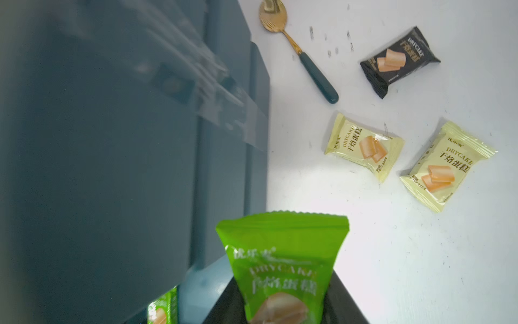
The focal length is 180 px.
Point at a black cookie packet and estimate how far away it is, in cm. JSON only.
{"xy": [407, 55], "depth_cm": 23.7}
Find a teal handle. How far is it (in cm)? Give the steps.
Location: (322, 83)
Edges: (301, 53), (336, 102)
Size in pixels = √((336 - 301)² + (102 - 53)²) = 60 px
Real size ≈ 8.7 cm
Distance = focal length × real size / size in pixels = 180 × 8.7 / 60 = 26.1 cm
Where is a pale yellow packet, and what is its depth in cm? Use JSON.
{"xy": [373, 150], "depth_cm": 22.6}
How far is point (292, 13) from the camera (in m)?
0.285
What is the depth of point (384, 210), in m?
0.228
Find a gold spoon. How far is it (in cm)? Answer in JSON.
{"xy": [278, 20], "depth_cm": 28.1}
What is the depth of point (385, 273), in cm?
21.9
